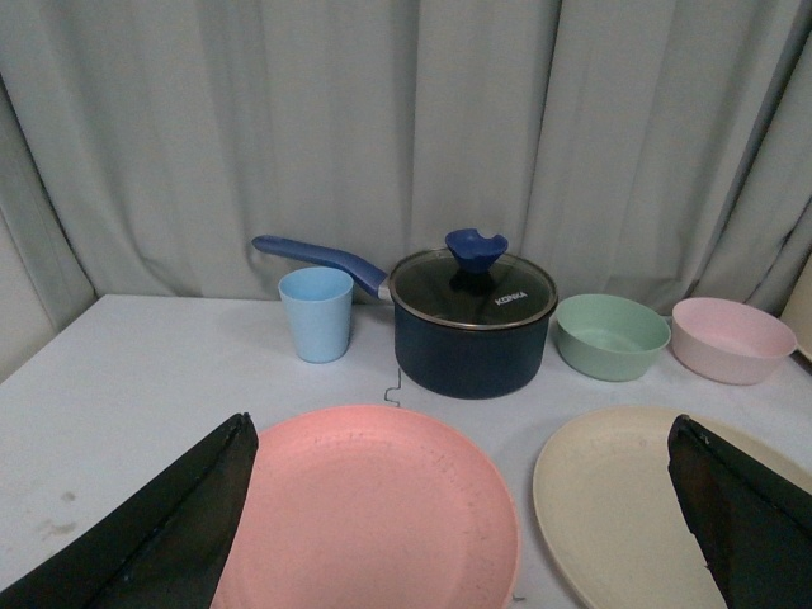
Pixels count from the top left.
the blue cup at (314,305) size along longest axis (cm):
10.4
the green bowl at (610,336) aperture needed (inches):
4.5
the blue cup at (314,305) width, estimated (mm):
65
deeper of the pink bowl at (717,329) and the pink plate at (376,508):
pink bowl
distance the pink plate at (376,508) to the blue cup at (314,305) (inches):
8.0
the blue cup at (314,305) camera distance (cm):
49.7
